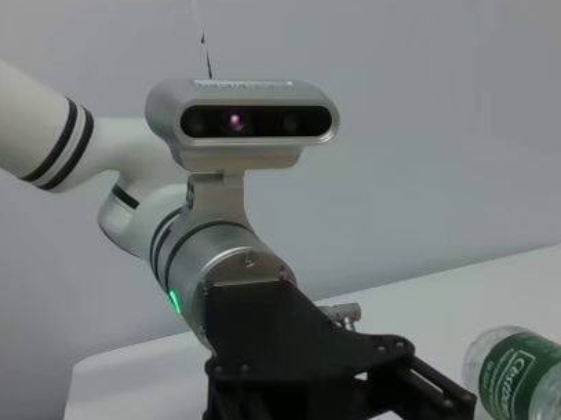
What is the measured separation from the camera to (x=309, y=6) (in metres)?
0.86

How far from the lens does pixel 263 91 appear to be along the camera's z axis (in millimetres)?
402

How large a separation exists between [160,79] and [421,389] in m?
0.57

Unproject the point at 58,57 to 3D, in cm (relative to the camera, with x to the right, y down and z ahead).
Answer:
(-21.9, -15.2, 83.2)

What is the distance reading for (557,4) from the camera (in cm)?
88.6

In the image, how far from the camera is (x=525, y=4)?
88.3cm

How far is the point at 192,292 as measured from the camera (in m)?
0.42

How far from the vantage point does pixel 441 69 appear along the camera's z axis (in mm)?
886

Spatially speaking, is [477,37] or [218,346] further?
[477,37]

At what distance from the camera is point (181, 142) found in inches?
15.18

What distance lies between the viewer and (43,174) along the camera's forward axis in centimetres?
50.5

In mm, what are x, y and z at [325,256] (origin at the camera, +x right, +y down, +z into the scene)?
(50, 51, 908)

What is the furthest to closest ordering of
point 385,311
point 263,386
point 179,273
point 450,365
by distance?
point 385,311, point 450,365, point 179,273, point 263,386

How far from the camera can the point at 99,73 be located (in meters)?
0.84

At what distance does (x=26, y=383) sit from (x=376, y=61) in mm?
491

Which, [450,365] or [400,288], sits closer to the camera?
[450,365]

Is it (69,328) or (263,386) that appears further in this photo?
(69,328)

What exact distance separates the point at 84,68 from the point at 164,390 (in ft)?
1.10

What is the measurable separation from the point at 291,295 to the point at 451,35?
0.55 metres

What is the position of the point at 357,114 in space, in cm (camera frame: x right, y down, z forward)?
(8.2, -10.1, 88.5)

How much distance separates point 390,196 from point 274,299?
0.52m

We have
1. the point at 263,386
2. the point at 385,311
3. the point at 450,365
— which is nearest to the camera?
the point at 263,386

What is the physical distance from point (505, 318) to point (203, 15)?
1.372 feet
